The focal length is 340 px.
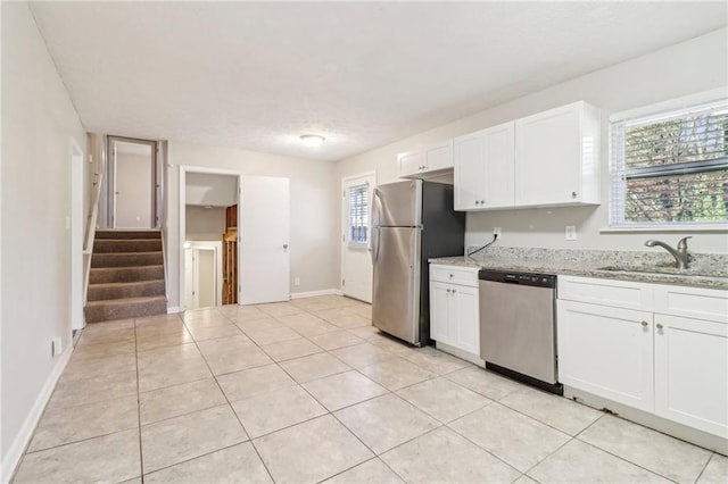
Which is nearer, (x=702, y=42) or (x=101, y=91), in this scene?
(x=702, y=42)

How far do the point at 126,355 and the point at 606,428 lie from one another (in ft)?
12.4

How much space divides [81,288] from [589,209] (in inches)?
215

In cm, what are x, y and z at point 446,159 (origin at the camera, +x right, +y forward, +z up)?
(87, 362, 87)

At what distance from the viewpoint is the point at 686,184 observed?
232 centimetres

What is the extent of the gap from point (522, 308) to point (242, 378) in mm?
2201

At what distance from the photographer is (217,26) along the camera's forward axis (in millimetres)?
2162

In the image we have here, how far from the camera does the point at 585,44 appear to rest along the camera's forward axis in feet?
7.69

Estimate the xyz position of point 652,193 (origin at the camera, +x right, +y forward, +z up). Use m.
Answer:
(2.08, 2.47, 0.35)

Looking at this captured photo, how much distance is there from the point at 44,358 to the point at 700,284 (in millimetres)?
3999

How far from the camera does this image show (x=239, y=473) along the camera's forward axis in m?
1.62

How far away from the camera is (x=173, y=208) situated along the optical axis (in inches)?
187

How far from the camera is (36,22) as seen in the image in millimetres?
2127

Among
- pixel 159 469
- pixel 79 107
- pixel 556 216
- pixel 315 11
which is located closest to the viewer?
pixel 159 469

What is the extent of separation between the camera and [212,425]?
6.65 feet

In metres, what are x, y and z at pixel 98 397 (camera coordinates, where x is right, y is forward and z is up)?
(-1.83, 2.37, -1.07)

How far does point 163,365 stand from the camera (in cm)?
293

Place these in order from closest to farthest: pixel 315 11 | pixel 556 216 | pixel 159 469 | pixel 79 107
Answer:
1. pixel 159 469
2. pixel 315 11
3. pixel 556 216
4. pixel 79 107

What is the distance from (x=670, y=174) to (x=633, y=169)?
0.22m

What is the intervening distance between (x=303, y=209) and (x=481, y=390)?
422 centimetres

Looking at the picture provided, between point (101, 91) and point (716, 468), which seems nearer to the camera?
point (716, 468)

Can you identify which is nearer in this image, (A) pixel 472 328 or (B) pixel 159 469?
(B) pixel 159 469

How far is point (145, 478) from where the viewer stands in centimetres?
159
